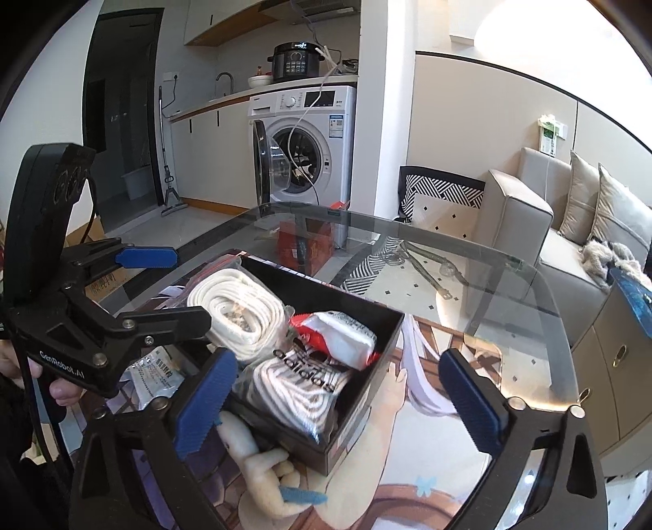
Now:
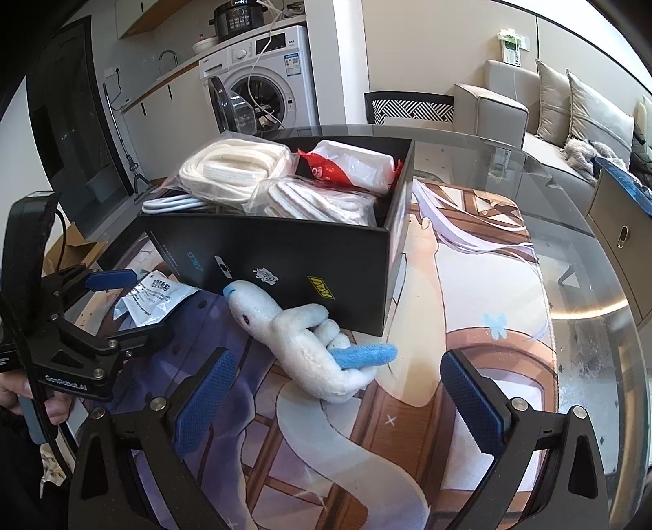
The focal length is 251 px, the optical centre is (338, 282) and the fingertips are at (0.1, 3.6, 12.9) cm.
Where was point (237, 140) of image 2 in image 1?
[244, 276]
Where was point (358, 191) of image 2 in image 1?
[334, 370]
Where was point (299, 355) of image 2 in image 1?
[257, 490]
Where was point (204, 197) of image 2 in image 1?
[206, 335]
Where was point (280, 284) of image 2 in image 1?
[257, 427]
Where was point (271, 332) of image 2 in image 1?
[242, 464]
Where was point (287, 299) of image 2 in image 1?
[261, 434]
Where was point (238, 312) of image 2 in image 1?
[222, 438]
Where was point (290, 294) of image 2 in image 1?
[264, 434]
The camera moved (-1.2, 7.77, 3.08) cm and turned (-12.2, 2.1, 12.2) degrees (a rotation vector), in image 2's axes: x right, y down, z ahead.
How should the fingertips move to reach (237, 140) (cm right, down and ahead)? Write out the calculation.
Same point in image 1: (244, 276)
Lens distortion: too large to triangulate
Depth by eye ≈ 14.6 cm
Right of the camera ≈ -7.2 cm
Down from the camera ≈ -10.0 cm
From the fingertips = (right, down, depth) − fingertips = (-7.2, -10.0, 14.6) − (0.1, 3.6, 12.9) = (-7.3, -13.6, 1.7) cm
Would the fingertips close on that exact spot? no
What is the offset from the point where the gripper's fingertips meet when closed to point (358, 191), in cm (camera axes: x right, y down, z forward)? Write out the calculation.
Same point in image 1: (334, 370)
Lens distortion: small
Without the rotation = (334, 370) rotated by (12.2, -2.1, -12.2) degrees = (338, 314)
Parallax in y = 314 − 191 = 123 px
Pixels from centre = 314 − 282 = 32 px
Depth = (focal length × move down − pixels from centre × move ahead) ÷ parallax = (251 × 7.77 − 32 × 3.08) ÷ 123 = (1950.27 − 98.56) ÷ 123 = 1851.71 ÷ 123 = 15.1 cm
Right of the camera ≈ 1.3 cm
Down from the camera ≈ -5.7 cm
From the fingertips = (right, down, depth) − fingertips = (1.3, -5.7, 15.1) − (0.1, 3.6, 12.9) = (1.2, -9.3, 2.2) cm
Would the fingertips close on that exact spot? no
